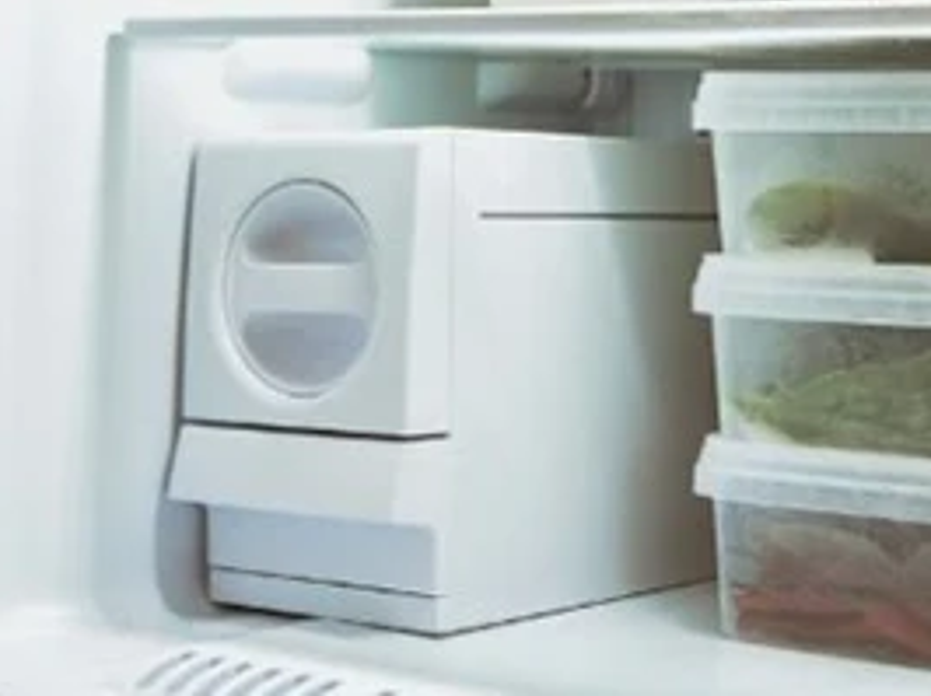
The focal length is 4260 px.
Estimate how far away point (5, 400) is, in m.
1.495
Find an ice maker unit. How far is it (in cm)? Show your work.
Pixel: (442, 375)
Edge pixels: (183, 396), (708, 348)
Apparent size = sqrt((708 - 183)**2 + (396 - 348)**2) = 527 px
Actual size ~ 19.0 cm
Distance = focal length * actual size / apparent size = 4260 * 19.0 / 527 = 153.6 cm
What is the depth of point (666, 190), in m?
1.612
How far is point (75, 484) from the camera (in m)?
1.534
